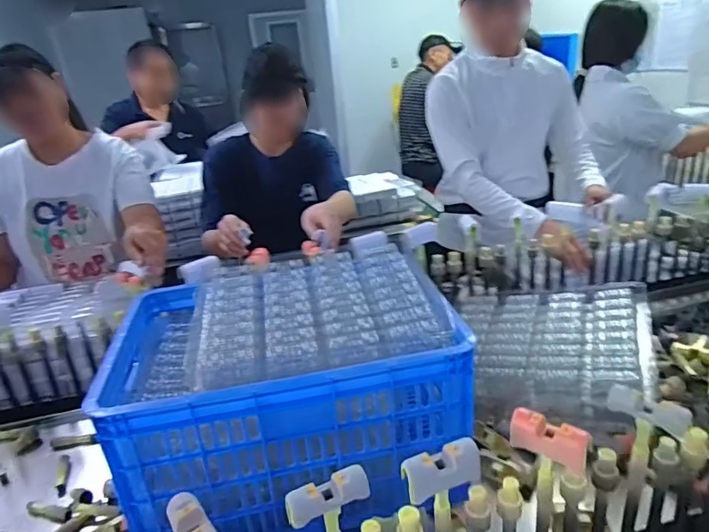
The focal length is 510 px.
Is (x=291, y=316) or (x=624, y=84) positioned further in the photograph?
(x=624, y=84)

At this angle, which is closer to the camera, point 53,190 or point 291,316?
point 291,316

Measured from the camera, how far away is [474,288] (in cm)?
120.2

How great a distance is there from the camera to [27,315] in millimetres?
1058

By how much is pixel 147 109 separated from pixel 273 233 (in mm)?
1285

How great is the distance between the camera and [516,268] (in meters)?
1.22

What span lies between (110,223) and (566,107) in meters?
1.35

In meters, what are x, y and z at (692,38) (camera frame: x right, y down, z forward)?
(1.510, -1.017, 2.266)

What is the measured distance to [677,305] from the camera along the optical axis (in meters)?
1.32

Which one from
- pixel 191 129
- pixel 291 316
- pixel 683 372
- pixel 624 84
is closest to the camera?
pixel 291 316

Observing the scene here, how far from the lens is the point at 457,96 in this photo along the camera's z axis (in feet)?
4.71

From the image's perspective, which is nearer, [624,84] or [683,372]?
[683,372]

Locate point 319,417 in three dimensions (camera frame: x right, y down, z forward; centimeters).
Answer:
(-4.4, 19.1, 63.9)

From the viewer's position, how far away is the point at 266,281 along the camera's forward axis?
824mm

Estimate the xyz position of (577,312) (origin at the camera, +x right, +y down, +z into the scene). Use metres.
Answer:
(0.417, 0.088, 0.949)

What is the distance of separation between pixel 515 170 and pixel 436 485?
117.5 centimetres

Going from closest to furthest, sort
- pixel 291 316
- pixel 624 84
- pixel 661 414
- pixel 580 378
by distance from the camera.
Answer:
pixel 661 414 → pixel 291 316 → pixel 580 378 → pixel 624 84

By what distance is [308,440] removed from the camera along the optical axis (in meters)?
0.66

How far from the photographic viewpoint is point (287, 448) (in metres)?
0.65

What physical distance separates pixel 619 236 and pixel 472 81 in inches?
22.92

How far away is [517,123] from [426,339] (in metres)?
1.03

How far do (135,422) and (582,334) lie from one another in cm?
72.6

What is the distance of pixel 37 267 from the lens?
1.36 m
